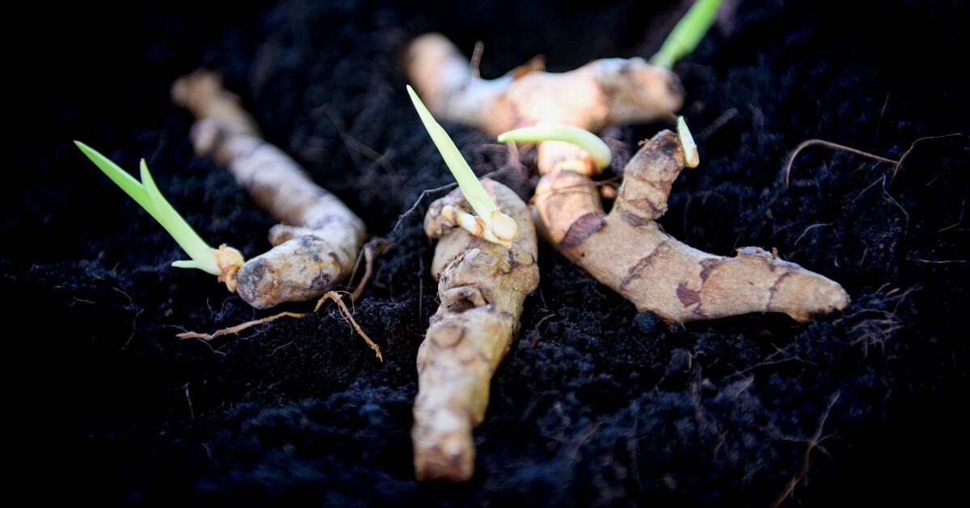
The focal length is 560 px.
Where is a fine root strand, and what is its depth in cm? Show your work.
Location: (236, 328)
Edges: (175, 336), (305, 314)
Size in pixels = √((305 - 175)² + (336 - 314)²) = 132 px
True size ≈ 2.9 cm
Distance from the camera = focal length × true size / size in pixels = 560 × 2.9 / 132 = 12.3 cm
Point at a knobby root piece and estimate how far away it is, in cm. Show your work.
Location: (666, 256)
Edges: (535, 192), (841, 309)
Size in pixels = √((841 - 535)² + (309 - 192)²) = 328 px
True size ≈ 7.1 cm
Distance from the camera = focal length × true size / size in pixels = 560 × 7.1 / 328 = 12.1 cm
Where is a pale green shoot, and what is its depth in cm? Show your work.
Location: (467, 179)
Edges: (407, 86), (510, 243)
Size in pixels = √((510 - 407)² + (243 - 86)²) = 188 px
True size ≈ 3.8 cm
Distance from the camera = focal length × true size / size in pixels = 560 × 3.8 / 188 = 11.3 cm
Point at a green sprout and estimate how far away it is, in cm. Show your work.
Location: (159, 213)
Edges: (76, 141), (221, 273)
Size in pixels = √((221 - 76)² + (273 - 141)²) = 196 px
True size ≈ 4.1 cm
Distance from the camera = focal length × true size / size in pixels = 560 × 4.1 / 196 = 11.7 cm
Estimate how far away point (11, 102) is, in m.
0.165
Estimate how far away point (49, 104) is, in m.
0.170
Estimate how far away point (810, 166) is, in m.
0.130
